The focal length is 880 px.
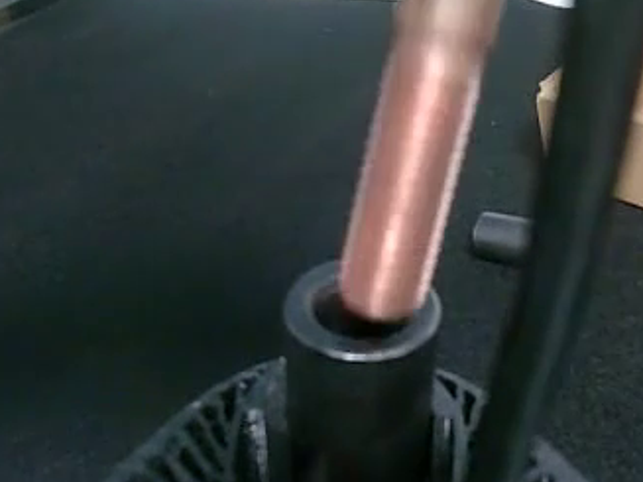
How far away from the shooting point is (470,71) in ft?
0.303

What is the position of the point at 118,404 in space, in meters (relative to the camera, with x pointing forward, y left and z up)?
(0.306, 0.068, -0.055)

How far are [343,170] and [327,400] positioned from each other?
0.298 m

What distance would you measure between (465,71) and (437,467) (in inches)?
2.18

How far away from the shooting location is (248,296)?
343 mm

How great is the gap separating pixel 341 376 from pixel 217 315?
231 mm

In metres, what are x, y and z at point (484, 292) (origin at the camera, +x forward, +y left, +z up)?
(0.311, -0.058, -0.018)

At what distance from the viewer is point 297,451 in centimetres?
11.9

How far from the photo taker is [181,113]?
497 millimetres

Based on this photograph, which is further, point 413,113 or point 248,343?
point 248,343

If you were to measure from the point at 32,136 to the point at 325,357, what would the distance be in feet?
1.465

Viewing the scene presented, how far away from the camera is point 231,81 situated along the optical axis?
1.686ft

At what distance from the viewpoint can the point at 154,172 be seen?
0.447 metres

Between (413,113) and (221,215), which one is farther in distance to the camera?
(221,215)

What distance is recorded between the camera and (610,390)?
10.32 inches

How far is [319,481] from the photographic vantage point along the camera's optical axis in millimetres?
119

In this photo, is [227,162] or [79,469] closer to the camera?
[79,469]

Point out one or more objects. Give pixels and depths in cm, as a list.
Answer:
- black sleeve [358, 364]: 10.7 cm
